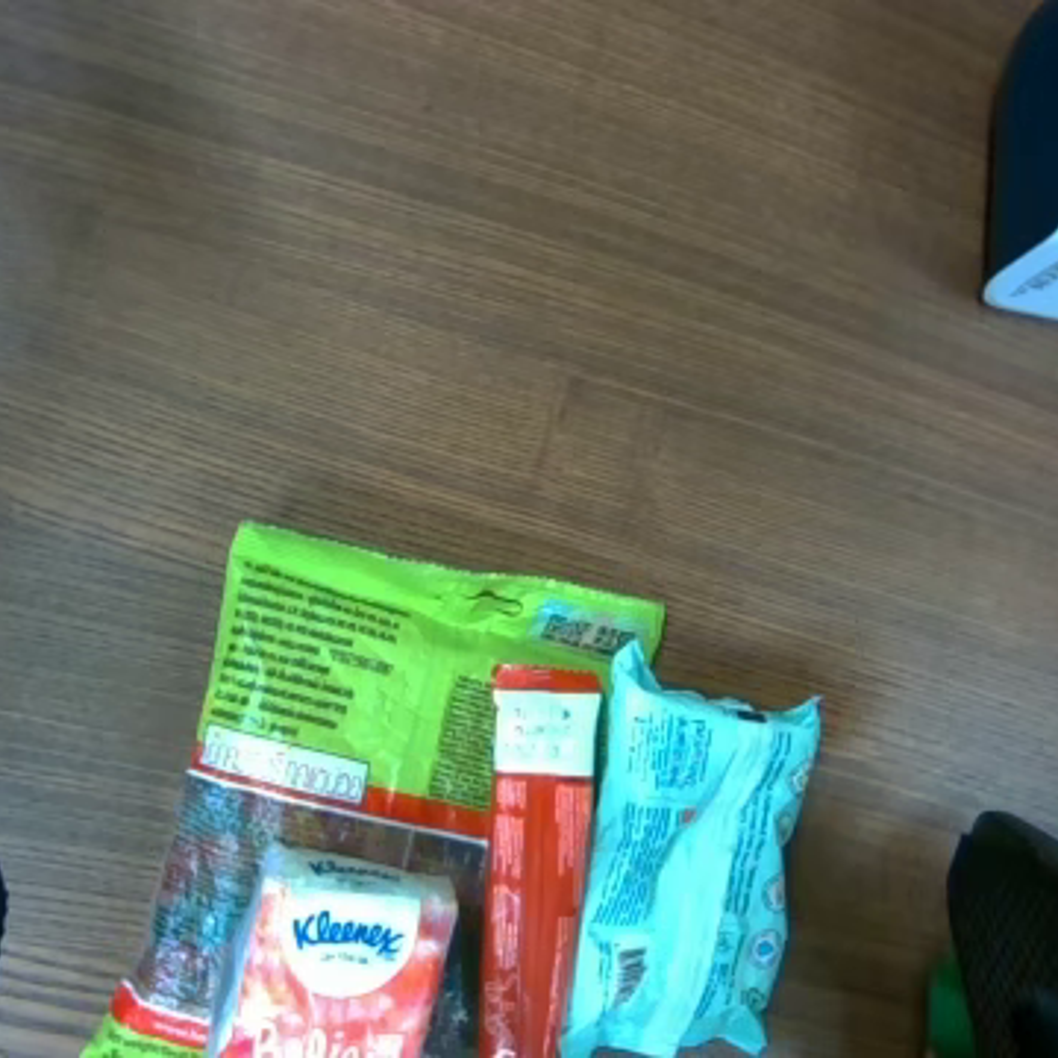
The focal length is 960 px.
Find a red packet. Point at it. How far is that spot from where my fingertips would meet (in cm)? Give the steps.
Where the fingertips would meet: pixel (471, 868), depth ≈ 9.5 cm
Red packet: pixel (548, 700), depth ≈ 28.9 cm
Forward = object depth − fingertip depth = 28.9 − 9.5 = 19.4 cm
Right of the fingertips ≈ 2.1 cm
Down from the fingertips ≈ 1.8 cm
Total distance = √(forward² + right² + down²) = √(19.4² + 2.1² + 1.8²) = 19.6 cm
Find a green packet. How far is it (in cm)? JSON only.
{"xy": [365, 636], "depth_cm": 28.6}
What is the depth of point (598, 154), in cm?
34.1
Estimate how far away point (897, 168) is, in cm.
36.9
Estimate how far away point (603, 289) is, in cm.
33.7
